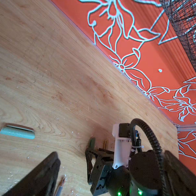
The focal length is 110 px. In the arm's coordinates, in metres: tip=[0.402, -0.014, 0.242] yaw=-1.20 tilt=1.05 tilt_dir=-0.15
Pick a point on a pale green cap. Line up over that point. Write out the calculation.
Pale green cap: at (17, 133)
Going straight down, the gripper lands at: (42, 148)
Gap right in the image ≈ -0.052 m
Gap up in the image ≈ 0.028 m
Image right, in the arm's axes = (cos(yaw), sin(yaw)) = (cos(-1.20), sin(-1.20)) = (0.362, -0.932)
Image up, in the arm's axes = (-sin(yaw), cos(yaw)) = (0.932, 0.362)
Move = gap right × image right + gap up × image up = -0.052 × (0.362, -0.932) + 0.028 × (0.932, 0.362) = (0.007, 0.059) m
New position = tip + move = (0.402, -0.014) + (0.007, 0.059) = (0.409, 0.045) m
Distance to move = √(0.007² + 0.059²) = 0.059 m
Lined up before moving (within 0.02 m)? 0.059 ≥ 0.02, so no
